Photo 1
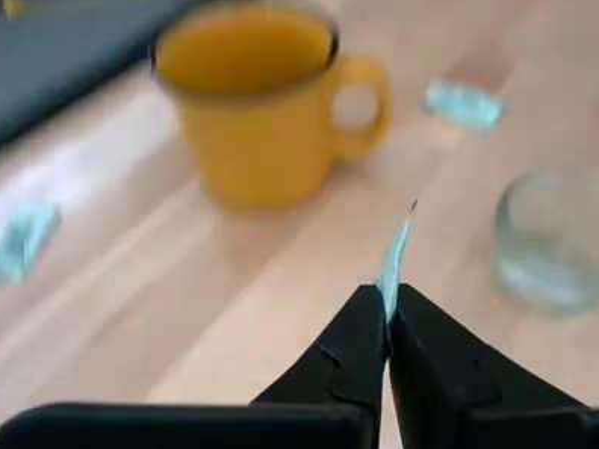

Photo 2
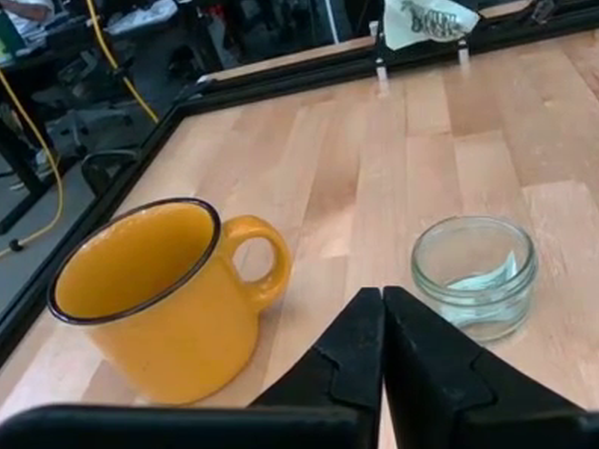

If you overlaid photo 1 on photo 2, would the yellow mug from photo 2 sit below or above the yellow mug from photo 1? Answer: below
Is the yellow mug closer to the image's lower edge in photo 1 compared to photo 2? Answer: no
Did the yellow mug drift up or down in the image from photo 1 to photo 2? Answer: down
